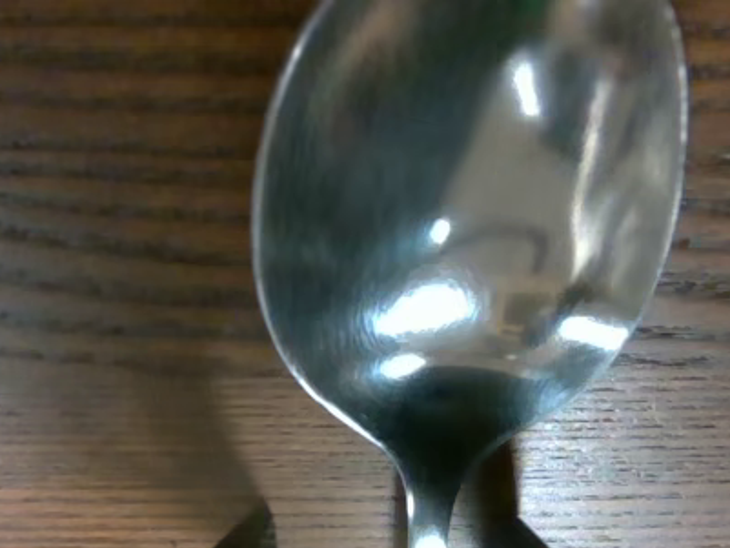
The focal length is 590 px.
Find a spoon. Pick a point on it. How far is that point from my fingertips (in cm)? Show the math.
Where the fingertips would meet: pixel (373, 542), depth: about 9.5 cm
Spoon: pixel (472, 172), depth: about 6.4 cm
Ahead = object depth - fingertip depth = 6.4 - 9.5 = -3.1 cm
Right of the fingertips: about 1.1 cm
Down from the fingertips: about -5.1 cm
Distance = sqrt(ahead^2 + right^2 + down^2) = sqrt((-3.1)^2 + 1.1^2 + (-5.1)^2) = 6.1 cm
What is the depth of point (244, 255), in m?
0.071
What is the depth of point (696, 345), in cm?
7.7
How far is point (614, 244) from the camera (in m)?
0.068
